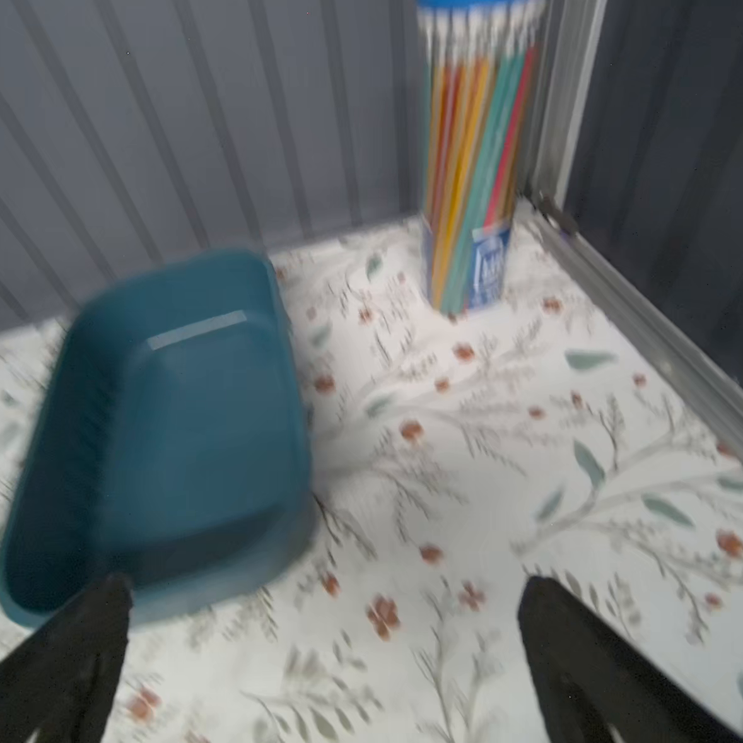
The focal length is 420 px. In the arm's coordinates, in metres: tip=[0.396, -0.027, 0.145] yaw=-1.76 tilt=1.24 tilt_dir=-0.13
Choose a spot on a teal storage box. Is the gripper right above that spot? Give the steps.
Teal storage box: pixel (164, 489)
Spot straight below the gripper: (380, 705)
Offset right in the image ≈ -0.141 m
Offset up in the image ≈ 0.113 m
Image right, in the arm's axes = (cos(yaw), sin(yaw)) = (cos(-1.76), sin(-1.76)) = (-0.188, -0.982)
Image up, in the arm's axes = (-sin(yaw), cos(yaw)) = (0.982, -0.188)
Move = offset right × image right + offset up × image up = -0.141 × (-0.188, -0.982) + 0.113 × (0.982, -0.188) = (0.137, 0.117) m
Goal = tip + move = (0.396, -0.027) + (0.137, 0.117) = (0.533, 0.090) m
Distance to move = √(0.137² + 0.117²) = 0.180 m
Lined up (within 0.02 m)? 0.180 ≥ 0.02, so no
